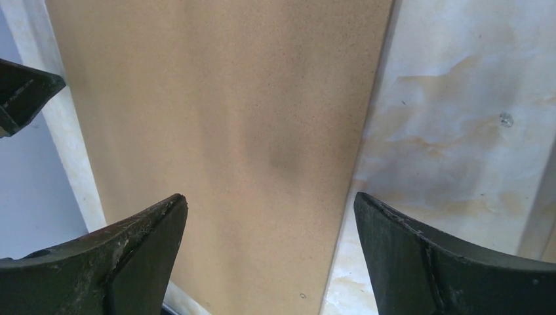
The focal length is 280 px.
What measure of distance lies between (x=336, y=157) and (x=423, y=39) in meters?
0.065

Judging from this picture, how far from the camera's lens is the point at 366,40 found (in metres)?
0.118

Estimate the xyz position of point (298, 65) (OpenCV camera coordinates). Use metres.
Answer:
(0.010, -0.046, 0.140)

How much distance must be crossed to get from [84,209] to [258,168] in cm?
37.8

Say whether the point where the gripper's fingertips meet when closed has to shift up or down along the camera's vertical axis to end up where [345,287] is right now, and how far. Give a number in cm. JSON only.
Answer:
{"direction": "down", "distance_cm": 6.0}

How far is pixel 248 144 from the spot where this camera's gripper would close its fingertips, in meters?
0.045

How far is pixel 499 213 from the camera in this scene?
114 millimetres

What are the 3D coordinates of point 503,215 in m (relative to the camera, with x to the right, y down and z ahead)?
(0.091, 0.023, 0.113)

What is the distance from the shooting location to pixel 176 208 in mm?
131

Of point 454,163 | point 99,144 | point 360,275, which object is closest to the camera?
point 454,163

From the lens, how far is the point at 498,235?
11.7cm

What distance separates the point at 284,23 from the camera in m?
0.136

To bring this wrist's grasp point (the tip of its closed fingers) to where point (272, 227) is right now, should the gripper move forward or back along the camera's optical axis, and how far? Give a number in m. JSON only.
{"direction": "forward", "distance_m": 0.046}

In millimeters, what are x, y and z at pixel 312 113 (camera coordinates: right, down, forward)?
(17, -24, 146)

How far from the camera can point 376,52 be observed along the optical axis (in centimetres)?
11.8

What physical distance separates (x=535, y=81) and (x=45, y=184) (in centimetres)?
57.4

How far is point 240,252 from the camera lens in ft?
0.747

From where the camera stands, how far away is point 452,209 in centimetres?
12.4

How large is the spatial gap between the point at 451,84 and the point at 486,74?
11 mm

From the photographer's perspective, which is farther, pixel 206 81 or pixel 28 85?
pixel 28 85

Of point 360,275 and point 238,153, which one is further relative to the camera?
point 238,153

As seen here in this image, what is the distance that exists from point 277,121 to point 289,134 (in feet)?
0.033

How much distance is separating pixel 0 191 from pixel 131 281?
0.467m

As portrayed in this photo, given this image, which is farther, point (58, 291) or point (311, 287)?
point (311, 287)

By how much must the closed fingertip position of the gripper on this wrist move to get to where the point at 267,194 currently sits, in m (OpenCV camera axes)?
(-0.003, 0.002, 0.037)

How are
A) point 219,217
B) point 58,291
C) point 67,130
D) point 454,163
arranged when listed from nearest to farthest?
1. point 58,291
2. point 454,163
3. point 219,217
4. point 67,130

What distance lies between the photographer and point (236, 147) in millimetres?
186
